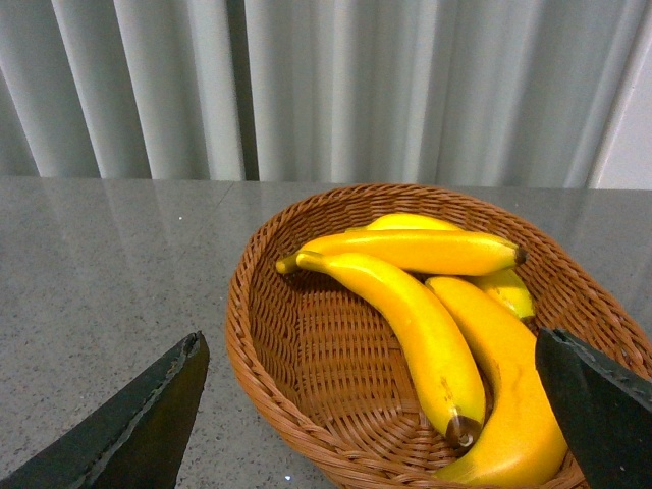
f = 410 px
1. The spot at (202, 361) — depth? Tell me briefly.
Around 9.8 cm.
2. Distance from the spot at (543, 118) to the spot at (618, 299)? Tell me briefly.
About 34.4 cm.
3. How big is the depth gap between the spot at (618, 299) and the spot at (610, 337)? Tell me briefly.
Roughly 12.7 cm.
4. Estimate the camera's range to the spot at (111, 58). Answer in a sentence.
I'd estimate 58.4 cm.
